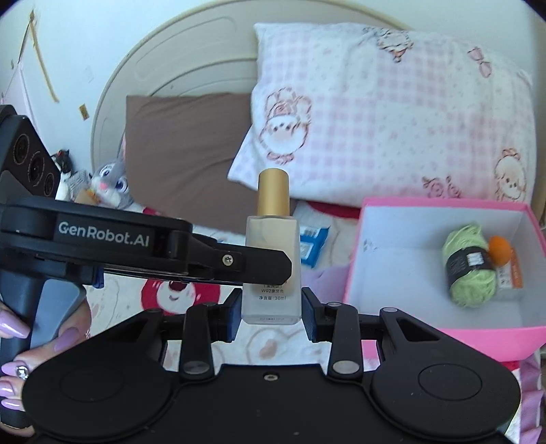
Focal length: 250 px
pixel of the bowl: Not in this picture
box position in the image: x=410, y=239
